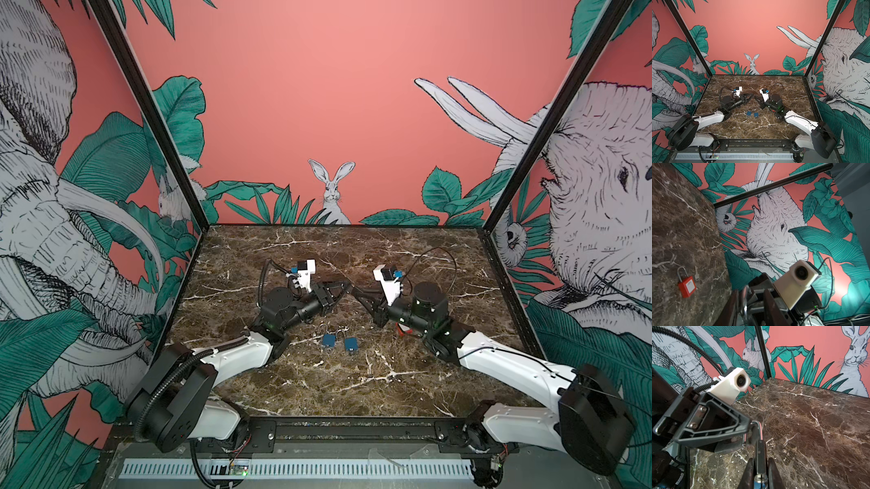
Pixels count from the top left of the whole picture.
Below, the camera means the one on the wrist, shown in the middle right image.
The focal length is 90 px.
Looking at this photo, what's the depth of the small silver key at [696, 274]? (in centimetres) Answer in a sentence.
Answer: That's 32.7 centimetres.
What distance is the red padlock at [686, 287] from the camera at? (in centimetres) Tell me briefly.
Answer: Approximately 25.5 centimetres.
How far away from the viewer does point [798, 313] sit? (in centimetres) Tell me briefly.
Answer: Roughly 21.9 centimetres from the viewpoint.
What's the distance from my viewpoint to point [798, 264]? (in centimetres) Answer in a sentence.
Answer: The camera is 17.0 centimetres from point [798, 264].
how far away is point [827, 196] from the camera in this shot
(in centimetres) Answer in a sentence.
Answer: Its depth is about 74.5 centimetres.
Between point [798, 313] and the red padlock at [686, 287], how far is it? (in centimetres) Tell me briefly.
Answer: About 30.6 centimetres.
